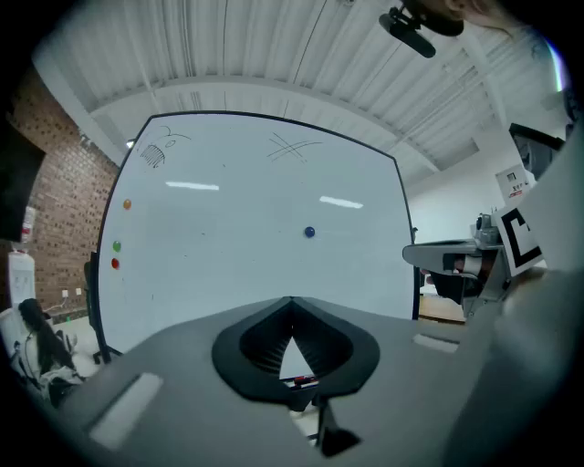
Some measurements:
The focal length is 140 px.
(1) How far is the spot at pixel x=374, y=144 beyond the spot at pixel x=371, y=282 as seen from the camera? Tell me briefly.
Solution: 56.8 in behind.
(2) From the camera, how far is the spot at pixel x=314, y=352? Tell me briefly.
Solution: 3.0 in or so.
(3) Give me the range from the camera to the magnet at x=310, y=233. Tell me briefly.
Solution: 14.8 in or so.
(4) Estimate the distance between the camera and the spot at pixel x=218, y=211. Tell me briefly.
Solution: About 13.1 in.
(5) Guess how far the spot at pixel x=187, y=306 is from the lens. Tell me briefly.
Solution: Roughly 10.4 in.
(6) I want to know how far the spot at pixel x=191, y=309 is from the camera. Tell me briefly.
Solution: I'd estimate 10.4 in.
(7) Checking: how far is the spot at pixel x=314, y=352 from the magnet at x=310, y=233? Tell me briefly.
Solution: roughly 12.4 in
